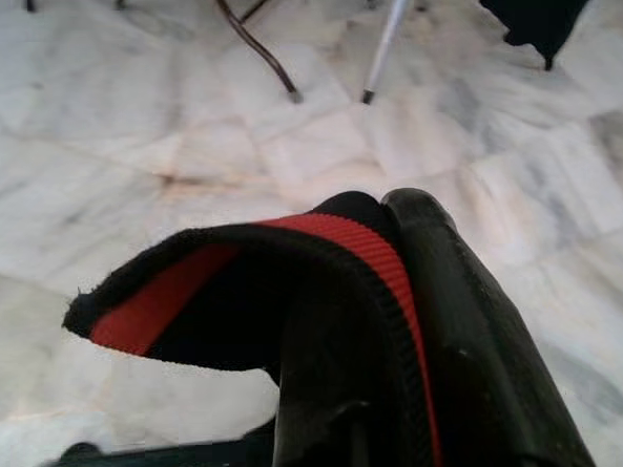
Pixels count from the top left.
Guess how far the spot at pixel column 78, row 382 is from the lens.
around 0.693 meters
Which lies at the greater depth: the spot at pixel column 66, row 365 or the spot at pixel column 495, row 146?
the spot at pixel column 495, row 146
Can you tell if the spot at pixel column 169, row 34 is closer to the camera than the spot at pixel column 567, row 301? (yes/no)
no
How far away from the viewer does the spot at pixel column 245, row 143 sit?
around 0.898 meters
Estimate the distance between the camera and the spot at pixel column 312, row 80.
around 0.976 meters
